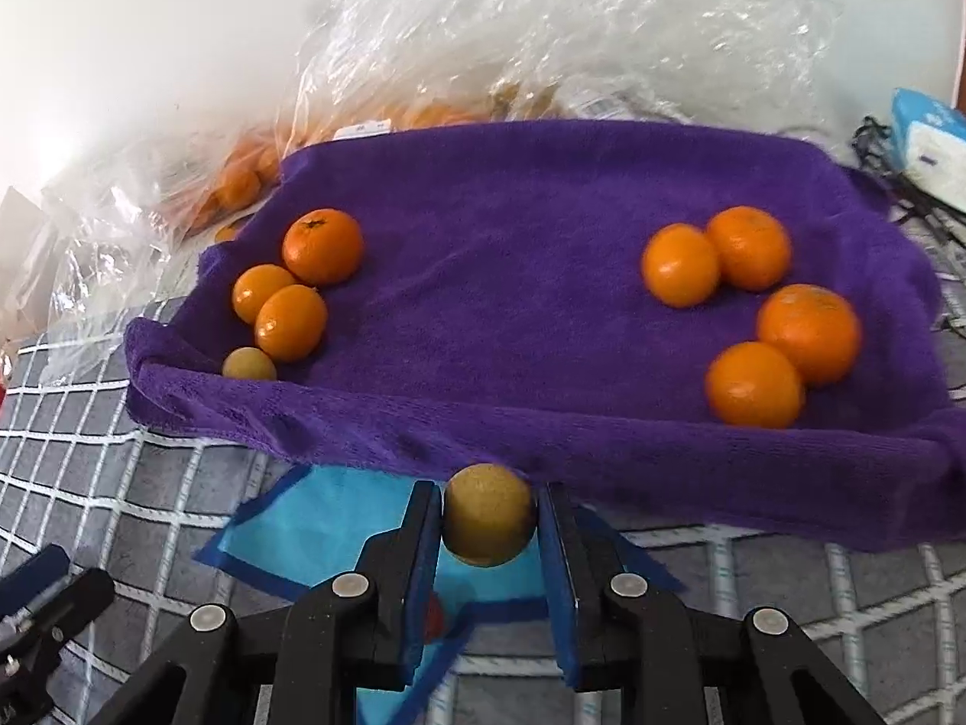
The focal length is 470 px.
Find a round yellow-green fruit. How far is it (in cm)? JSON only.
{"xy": [486, 509], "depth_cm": 11.3}
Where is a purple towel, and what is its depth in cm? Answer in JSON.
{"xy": [499, 326], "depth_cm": 19.4}
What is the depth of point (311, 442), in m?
0.159
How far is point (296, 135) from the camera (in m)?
0.323
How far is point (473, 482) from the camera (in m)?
0.117
